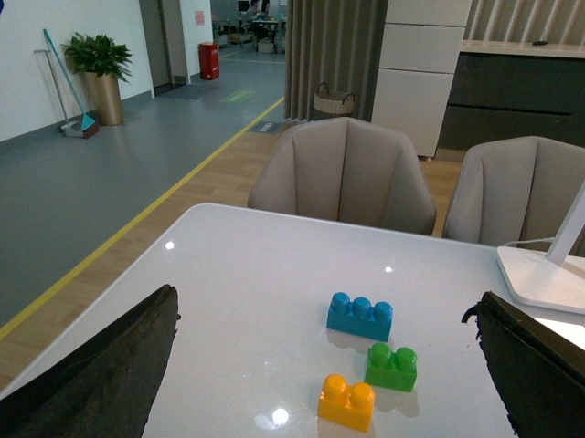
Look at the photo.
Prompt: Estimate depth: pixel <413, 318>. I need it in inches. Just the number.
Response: 24

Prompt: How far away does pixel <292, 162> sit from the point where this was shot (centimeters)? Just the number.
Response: 95

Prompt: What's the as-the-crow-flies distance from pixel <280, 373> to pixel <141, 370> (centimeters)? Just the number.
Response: 46

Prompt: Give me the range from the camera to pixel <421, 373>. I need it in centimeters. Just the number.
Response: 51

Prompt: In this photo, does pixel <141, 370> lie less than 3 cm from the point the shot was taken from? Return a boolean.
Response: False

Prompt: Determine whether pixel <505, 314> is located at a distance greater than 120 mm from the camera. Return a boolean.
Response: False

